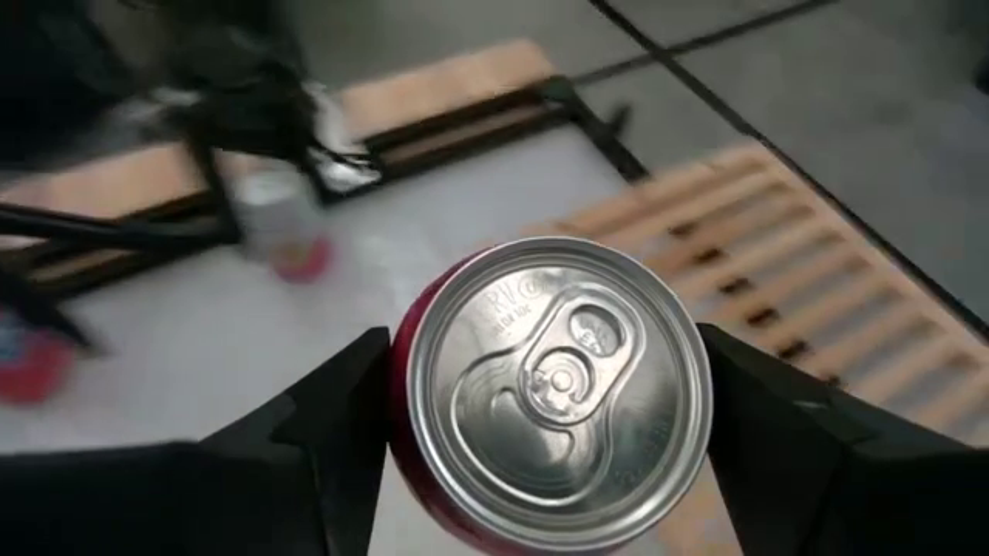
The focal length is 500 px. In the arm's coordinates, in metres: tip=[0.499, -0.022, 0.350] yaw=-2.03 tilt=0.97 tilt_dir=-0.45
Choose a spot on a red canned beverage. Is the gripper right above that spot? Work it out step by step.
Red canned beverage: pixel (550, 385)
Going straight down, the gripper lands at: (542, 363)
Error right in the picture ~ 0.000 m
Error up in the picture ~ -0.011 m
Picture right, in the arm's axes = (cos(yaw), sin(yaw)) = (cos(-2.03), sin(-2.03)) = (-0.443, -0.896)
Picture up, in the arm's axes = (-sin(yaw), cos(yaw)) = (0.896, -0.443)
Move = error right * picture right + error up * picture up = 0.000 * (-0.443, -0.896) + (-0.011) * (0.896, -0.443) = (-0.010, 0.005) m
Target = tip + move = (0.499, -0.022) + (-0.010, 0.005) = (0.489, -0.017) m
Distance to move = sqrt((-0.010)**2 + 0.005**2) = 0.011 m
Lined up (within 0.02 m)? 0.011 < 0.02, so yes
